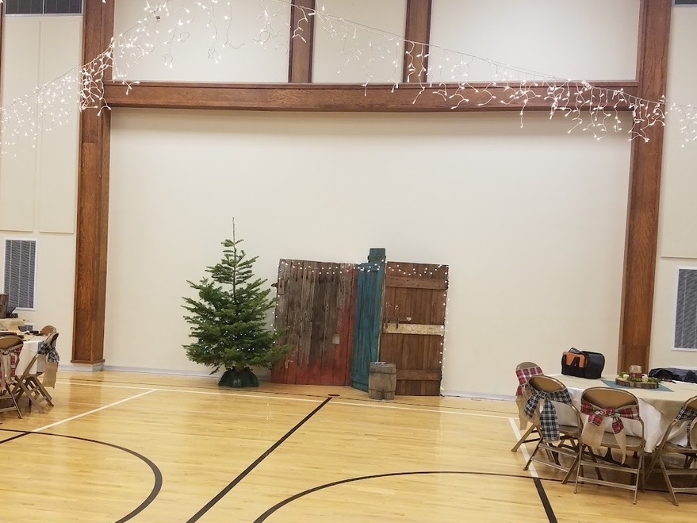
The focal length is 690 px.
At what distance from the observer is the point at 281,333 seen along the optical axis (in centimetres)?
966

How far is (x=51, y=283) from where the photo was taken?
408 inches

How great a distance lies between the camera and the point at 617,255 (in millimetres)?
9449

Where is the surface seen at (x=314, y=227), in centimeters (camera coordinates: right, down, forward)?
(-50, -50, 1018)

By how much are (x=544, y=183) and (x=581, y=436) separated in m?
4.88

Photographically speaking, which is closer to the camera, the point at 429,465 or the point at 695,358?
the point at 429,465

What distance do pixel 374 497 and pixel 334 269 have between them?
521cm

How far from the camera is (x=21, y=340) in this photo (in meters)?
6.92

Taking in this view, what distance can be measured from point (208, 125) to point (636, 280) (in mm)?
6395

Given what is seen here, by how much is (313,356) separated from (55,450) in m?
4.60

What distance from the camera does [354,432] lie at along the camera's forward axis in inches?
277

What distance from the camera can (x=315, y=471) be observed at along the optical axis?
5542 millimetres

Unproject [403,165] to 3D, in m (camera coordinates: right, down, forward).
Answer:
(0.78, -1.37, 9.97)

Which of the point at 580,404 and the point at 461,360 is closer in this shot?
the point at 580,404

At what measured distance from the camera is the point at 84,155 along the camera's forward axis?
1022 centimetres

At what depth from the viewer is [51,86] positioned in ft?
33.9

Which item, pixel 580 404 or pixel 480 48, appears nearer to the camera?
pixel 580 404

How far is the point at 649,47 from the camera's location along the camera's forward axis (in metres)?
9.05

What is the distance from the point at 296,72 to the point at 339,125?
3.17 ft

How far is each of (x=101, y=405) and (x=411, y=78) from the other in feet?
19.4

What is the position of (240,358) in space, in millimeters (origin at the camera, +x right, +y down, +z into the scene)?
(-1445, 1296, 9211)
